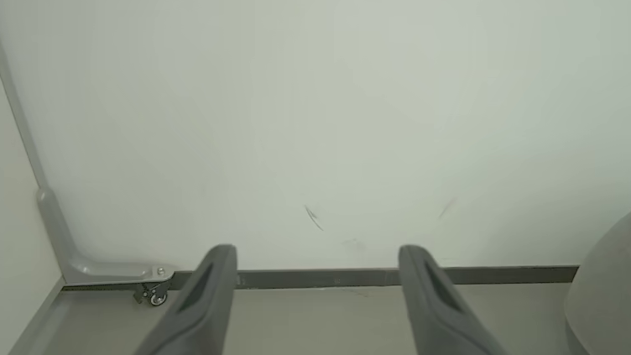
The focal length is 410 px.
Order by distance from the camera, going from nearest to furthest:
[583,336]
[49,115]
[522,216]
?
[583,336] → [49,115] → [522,216]

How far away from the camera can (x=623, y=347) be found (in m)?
0.499

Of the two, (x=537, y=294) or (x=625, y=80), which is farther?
(x=537, y=294)

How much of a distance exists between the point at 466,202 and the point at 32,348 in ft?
2.811

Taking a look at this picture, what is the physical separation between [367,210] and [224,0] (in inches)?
17.34

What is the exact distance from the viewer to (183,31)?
2.217ft

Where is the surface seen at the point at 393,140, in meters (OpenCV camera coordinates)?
(0.142, -0.067, 0.753)

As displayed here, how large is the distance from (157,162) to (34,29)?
0.272m

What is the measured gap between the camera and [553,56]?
0.699 m

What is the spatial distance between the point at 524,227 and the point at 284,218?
0.503 m

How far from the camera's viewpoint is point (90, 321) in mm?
760

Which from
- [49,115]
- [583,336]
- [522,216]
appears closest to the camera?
[583,336]

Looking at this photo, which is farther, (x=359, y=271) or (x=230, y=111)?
(x=359, y=271)

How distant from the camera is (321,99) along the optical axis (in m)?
0.721

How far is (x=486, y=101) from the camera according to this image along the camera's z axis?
0.728 meters

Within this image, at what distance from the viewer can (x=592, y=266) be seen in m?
0.587

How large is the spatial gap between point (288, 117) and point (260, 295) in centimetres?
38.0

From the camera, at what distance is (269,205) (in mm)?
797

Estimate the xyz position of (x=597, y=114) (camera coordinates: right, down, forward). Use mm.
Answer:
(521, -117, 742)

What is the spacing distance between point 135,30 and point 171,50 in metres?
0.060

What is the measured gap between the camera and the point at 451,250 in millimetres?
854

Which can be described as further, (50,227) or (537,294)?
(537,294)

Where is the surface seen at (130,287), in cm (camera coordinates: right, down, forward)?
(-38.4, 22.8, 82.9)
